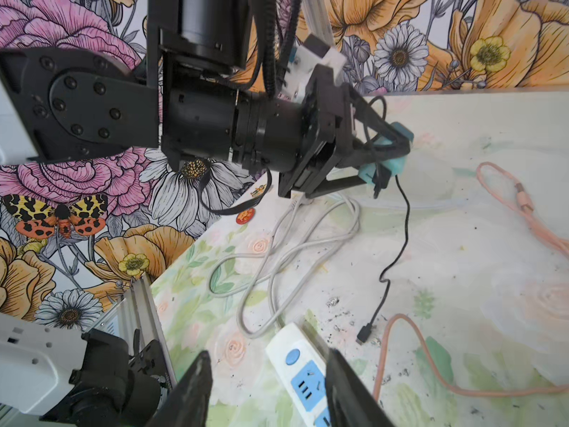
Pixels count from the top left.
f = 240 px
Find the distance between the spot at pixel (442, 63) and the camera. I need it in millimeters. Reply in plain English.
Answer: The distance between the lens and the spot at pixel (442, 63) is 535 millimeters.
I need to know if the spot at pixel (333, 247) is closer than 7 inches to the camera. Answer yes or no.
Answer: no
